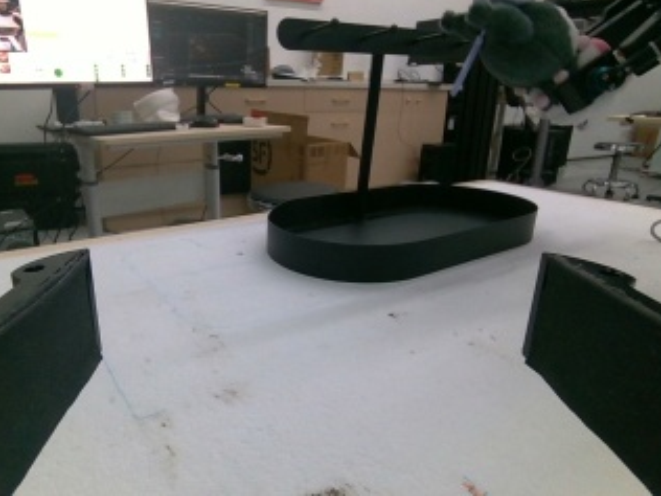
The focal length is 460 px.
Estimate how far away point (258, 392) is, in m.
0.23
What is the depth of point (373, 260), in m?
0.35
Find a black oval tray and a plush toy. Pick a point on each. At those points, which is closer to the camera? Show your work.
Black oval tray: at (442, 237), depth ≈ 36.7 cm
Plush toy: at (534, 49), depth ≈ 30.8 cm
Depths: 30.8 < 36.7
Closer: plush toy
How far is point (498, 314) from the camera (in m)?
0.32
